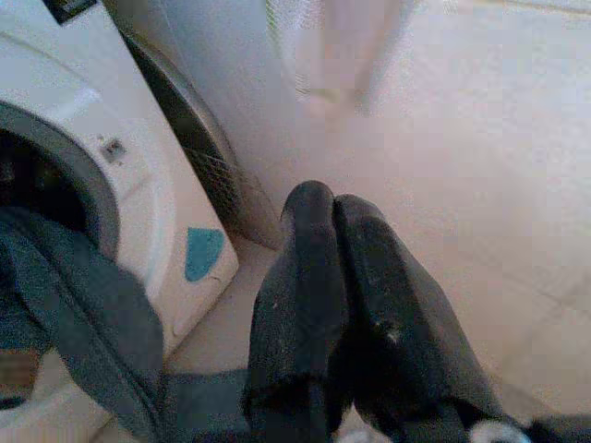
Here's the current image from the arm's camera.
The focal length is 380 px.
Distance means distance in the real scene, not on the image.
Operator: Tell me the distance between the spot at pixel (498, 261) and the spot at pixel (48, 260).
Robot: 0.520 m
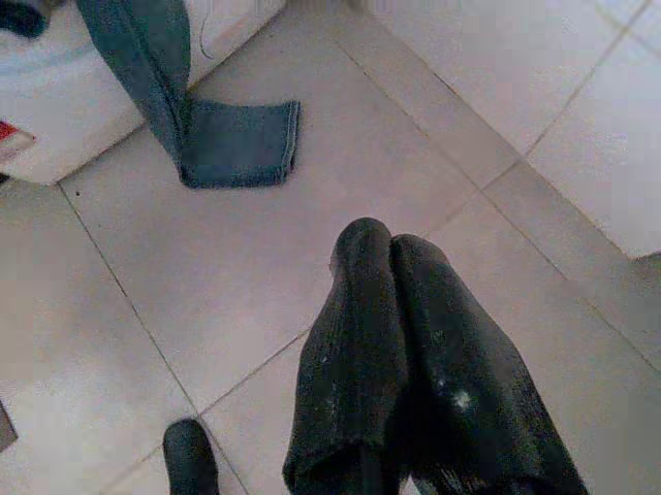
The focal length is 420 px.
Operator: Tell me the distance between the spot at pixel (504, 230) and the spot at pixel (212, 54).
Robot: 0.593 m
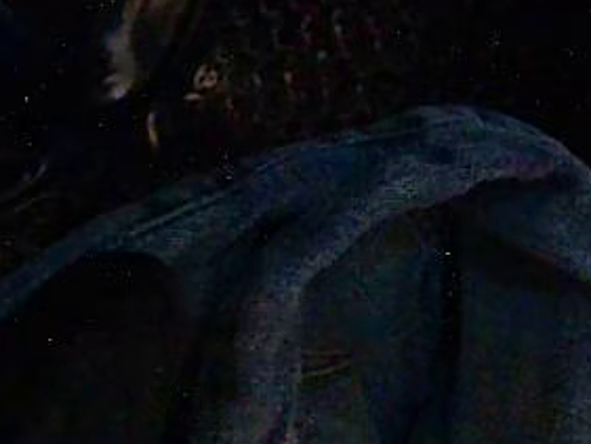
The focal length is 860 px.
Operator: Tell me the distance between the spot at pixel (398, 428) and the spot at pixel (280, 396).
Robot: 0.067 m
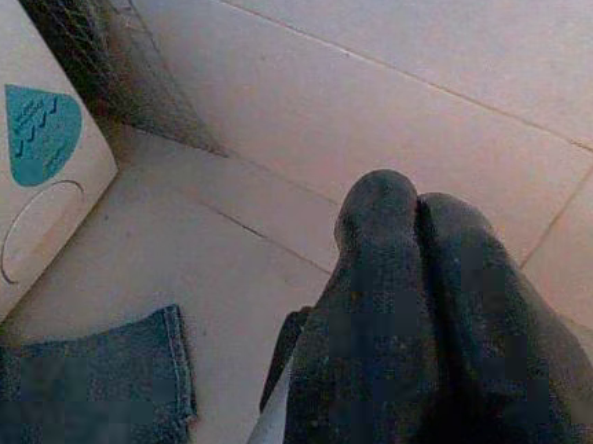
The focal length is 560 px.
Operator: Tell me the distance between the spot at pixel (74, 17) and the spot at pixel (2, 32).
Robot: 0.132 m
